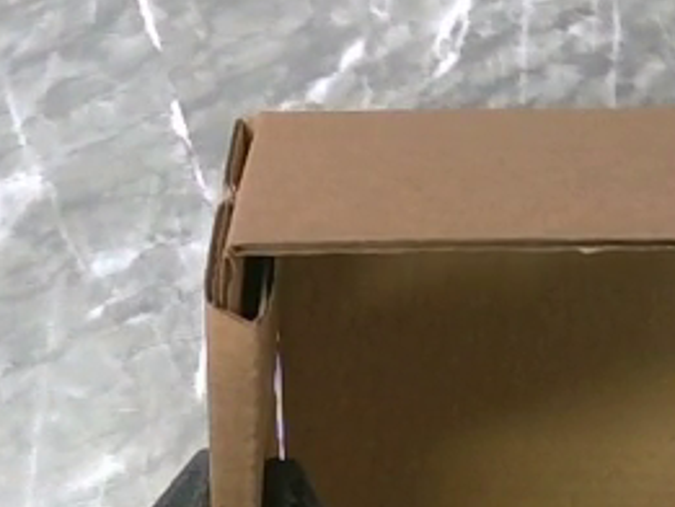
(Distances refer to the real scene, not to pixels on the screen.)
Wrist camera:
Q1. Quick check: how far is pixel [660, 231] from pixel [503, 267]?
A1. 6.1 centimetres

Q2. Does the camera see pixel [319, 420] at a greater distance than pixel [660, 231]? Return a boolean.
A2. true

Q3. closer to camera: pixel [503, 267] or pixel [627, 138]?
A3. pixel [627, 138]

Q4. I want to know how far pixel [153, 138] is from the camera.
A4. 22.9 centimetres

Q5. Where along the depth axis is pixel [523, 3], counting from the camera?
A5. 23.2 centimetres

